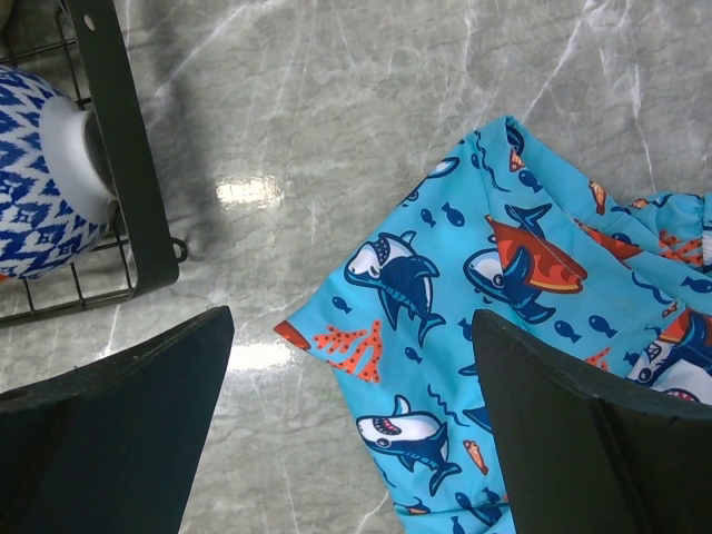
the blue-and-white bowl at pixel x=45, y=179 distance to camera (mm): 207
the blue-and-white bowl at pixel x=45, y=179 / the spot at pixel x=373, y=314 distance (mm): 183
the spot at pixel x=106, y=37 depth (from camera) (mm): 250
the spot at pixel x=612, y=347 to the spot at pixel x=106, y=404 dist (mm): 253
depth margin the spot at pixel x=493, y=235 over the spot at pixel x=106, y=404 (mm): 202
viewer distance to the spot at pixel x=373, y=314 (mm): 265
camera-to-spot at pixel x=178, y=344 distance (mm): 108
